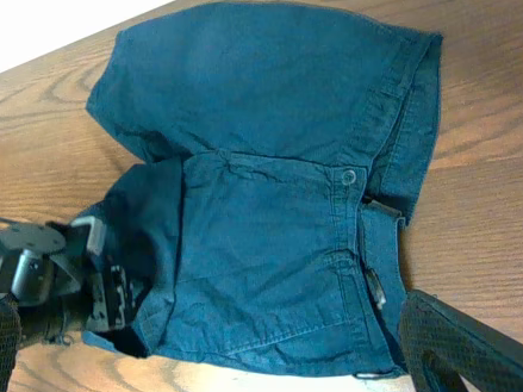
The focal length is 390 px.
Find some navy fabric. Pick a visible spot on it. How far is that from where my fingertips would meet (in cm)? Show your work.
Where the fingertips would meet: at (205, 323), depth ~ 9.5 cm
Navy fabric: at (269, 99), depth ~ 51.6 cm
Ahead = object depth - fingertip depth = 51.6 - 9.5 = 42.1 cm
Right of the fingertips ~ 8.5 cm
Down from the fingertips ~ -14.4 cm
Distance = sqrt(ahead**2 + right**2 + down**2) = sqrt(42.1**2 + 8.5**2 + (-14.4)**2) = 45.3 cm
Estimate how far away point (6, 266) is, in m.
0.33
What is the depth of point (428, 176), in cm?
41.2
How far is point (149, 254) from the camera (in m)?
0.53
